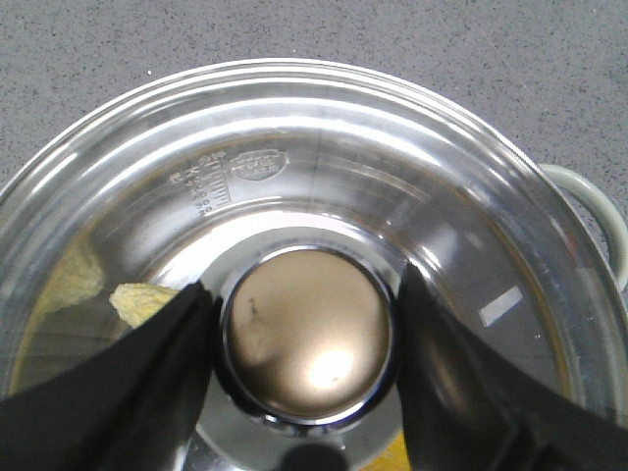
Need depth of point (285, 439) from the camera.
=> About 10.5 centimeters from the camera.
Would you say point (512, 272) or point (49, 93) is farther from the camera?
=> It's point (49, 93).
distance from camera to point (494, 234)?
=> About 20.3 centimeters.
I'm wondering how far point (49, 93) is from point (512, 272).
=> About 35.1 centimeters, straight-line.
